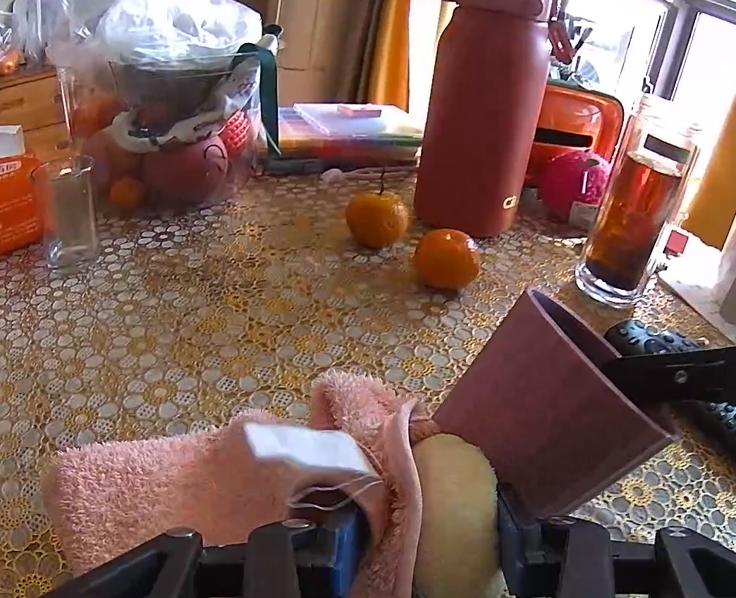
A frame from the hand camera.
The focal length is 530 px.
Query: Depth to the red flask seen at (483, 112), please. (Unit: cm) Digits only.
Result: 42.7
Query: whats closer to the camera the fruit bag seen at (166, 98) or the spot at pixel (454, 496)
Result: spot at pixel (454, 496)
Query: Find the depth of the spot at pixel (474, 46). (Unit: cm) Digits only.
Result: 40.2
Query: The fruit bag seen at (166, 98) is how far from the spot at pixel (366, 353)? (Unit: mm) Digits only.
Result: 293
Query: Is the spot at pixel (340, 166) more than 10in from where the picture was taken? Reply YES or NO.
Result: YES.
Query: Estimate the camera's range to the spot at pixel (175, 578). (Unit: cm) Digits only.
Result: 7.3
